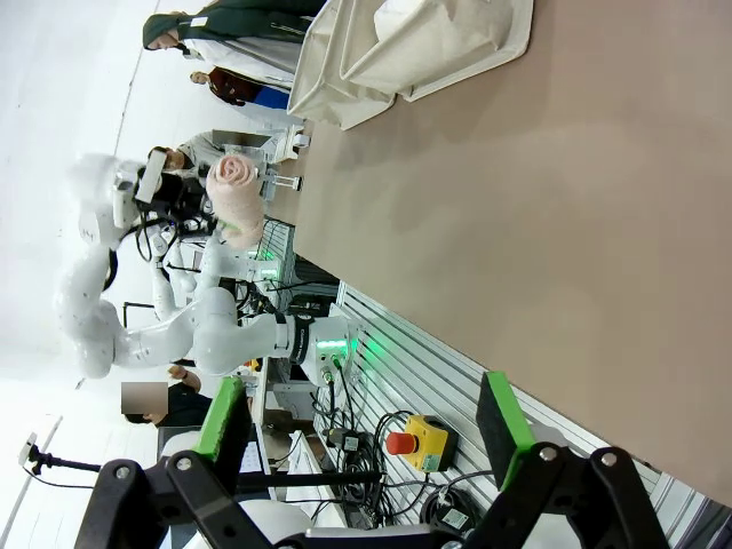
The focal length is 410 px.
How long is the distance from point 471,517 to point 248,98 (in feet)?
14.001

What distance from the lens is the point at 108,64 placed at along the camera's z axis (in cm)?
392.9

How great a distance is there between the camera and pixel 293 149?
216.1 centimetres

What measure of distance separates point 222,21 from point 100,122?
3.633 meters

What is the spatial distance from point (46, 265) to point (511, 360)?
5547 mm

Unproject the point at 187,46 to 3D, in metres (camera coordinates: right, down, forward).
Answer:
(-0.925, -1.220, 1.770)

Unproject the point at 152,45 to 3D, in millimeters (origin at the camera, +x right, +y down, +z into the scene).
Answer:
(-1132, -1260, 1751)

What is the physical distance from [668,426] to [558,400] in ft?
0.330

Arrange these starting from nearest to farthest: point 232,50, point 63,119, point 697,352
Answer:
point 697,352
point 232,50
point 63,119

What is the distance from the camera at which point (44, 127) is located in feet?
12.271

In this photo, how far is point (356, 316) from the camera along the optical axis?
104.6cm

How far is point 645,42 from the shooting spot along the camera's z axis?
23.4 centimetres

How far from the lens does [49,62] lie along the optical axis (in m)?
3.558

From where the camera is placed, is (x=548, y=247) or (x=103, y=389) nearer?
(x=548, y=247)

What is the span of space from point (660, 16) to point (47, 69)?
19.362 feet

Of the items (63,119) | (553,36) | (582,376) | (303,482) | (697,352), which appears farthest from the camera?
(63,119)

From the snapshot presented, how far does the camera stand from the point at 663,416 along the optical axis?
21.2 cm

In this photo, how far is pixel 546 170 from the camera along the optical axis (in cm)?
34.0

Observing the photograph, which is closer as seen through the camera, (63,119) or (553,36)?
(553,36)

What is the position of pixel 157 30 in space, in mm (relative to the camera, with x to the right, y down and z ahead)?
(-1093, -1321, 1702)

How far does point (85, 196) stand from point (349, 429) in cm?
78.5

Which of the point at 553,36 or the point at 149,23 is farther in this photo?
the point at 149,23

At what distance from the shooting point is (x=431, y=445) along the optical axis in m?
0.618
